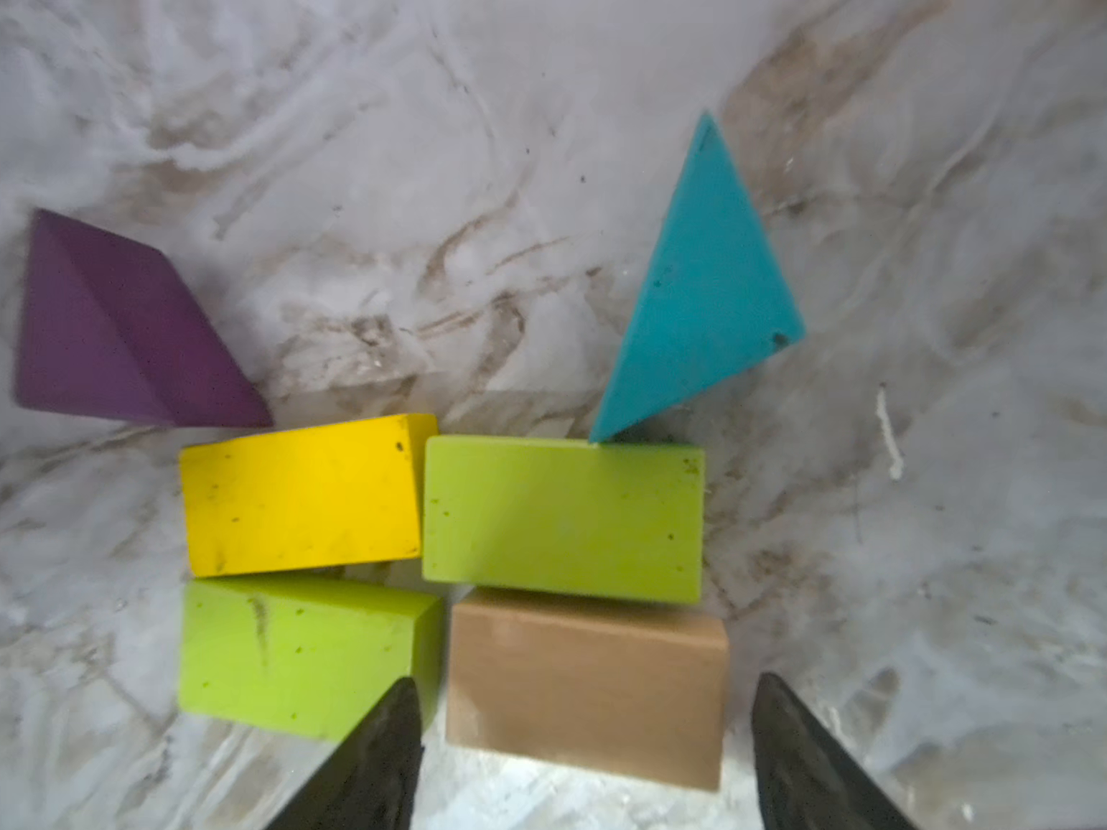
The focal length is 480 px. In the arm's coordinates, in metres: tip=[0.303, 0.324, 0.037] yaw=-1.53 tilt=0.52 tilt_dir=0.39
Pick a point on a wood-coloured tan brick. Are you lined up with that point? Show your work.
Wood-coloured tan brick: at (581, 647)
Where the gripper would land: (592, 702)
Error right in the picture ≈ -0.003 m
Error up in the picture ≈ 0.009 m
Picture right, in the arm's axes = (cos(yaw), sin(yaw)) = (cos(-1.53), sin(-1.53)) = (0.041, -0.999)
Picture up, in the arm's axes = (-sin(yaw), cos(yaw)) = (0.999, 0.041)
Move = error right × picture right + error up × picture up = -0.003 × (0.041, -0.999) + 0.009 × (0.999, 0.041) = (0.009, 0.003) m
Goal = tip + move = (0.303, 0.324) + (0.009, 0.003) = (0.312, 0.327) m
Distance to move = √(0.009² + 0.003²) = 0.009 m
Lined up (within 0.02 m)? 0.009 < 0.02, so yes
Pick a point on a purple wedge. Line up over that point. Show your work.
Purple wedge: at (111, 328)
Where the gripper would land: (592, 702)
Error right in the picture ≈ -0.101 m
Error up in the picture ≈ 0.070 m
Picture right, in the arm's axes = (cos(yaw), sin(yaw)) = (cos(-1.53), sin(-1.53)) = (0.041, -0.999)
Picture up, in the arm's axes = (-sin(yaw), cos(yaw)) = (0.999, 0.041)
Move = error right × picture right + error up × picture up = -0.101 × (0.041, -0.999) + 0.070 × (0.999, 0.041) = (0.066, 0.104) m
Goal = tip + move = (0.303, 0.324) + (0.066, 0.104) = (0.369, 0.428) m
Distance to move = √(0.066² + 0.104²) = 0.123 m
Lined up to begin with (within 0.02 m)? 0.123 ≥ 0.02, so no
